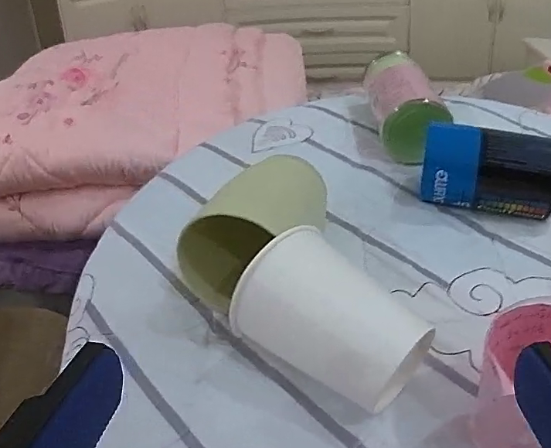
A straight line from the folded pink quilt @ (x=108, y=133) to the green-lidded jar @ (x=403, y=105) would be 0.670 m long.
A straight line from the blue-and-black can @ (x=491, y=172) to the spot at (x=4, y=241) would be 0.974 m long.
A straight line from the spot at (x=207, y=425) to the spot at (x=291, y=179) would be 0.159 m long.
A straight line from the spot at (x=443, y=30) to the spot at (x=307, y=205) would be 1.905 m long.
A straight line from the spot at (x=6, y=178) to the spot at (x=285, y=193) would be 0.790 m long.
The range from the camera to the folded pink quilt @ (x=108, y=133) is 0.886 m.
Of the pair the spot at (x=4, y=241) and the blue-and-black can @ (x=491, y=172), the one farther out is the spot at (x=4, y=241).
For the green-lidded jar @ (x=403, y=105) versus the spot at (x=443, y=30), the deeper object is the spot at (x=443, y=30).
